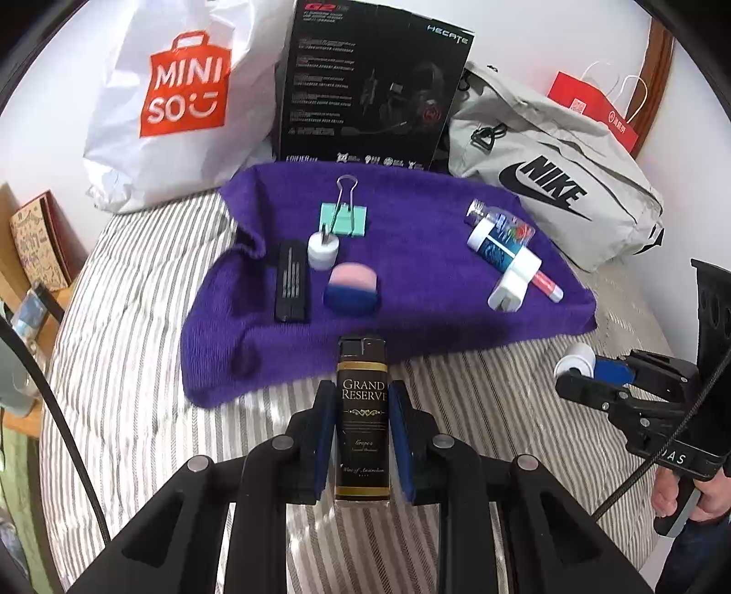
Compute the norm of the vector from the spot at pixel 259,343 to the spot at pixel 303,350. Report lengths in inches. Leave out the unit.
Answer: 1.0
Please report the distance between the lens and the spot at pixel 306,94. Report lengths in inches. Leave out the unit.
Answer: 9.3
Are the camera and the spot at pixel 264,346 more than 10in apart? Return a boolean.
Answer: False
Can you tell how far the spot at pixel 343,353 is from the camera, in inches? Leave out the unit.
Answer: 4.9
Along the viewing direction, how far away is the spot at pixel 154,428, in inches? Leave out the unit.
Answer: 5.1
Tell me if the spot at pixel 259,343 is nearer to the camera than 2.9in. Return a boolean.
Answer: False
Check which of the spot at pixel 532,244 and the spot at pixel 303,350 is farther from the camera.
Answer: spot at pixel 532,244
Determine the distance from the spot at pixel 264,346 to the spot at pixel 306,94. Report lengths in inches. Leave out the unit.
Answer: 11.0
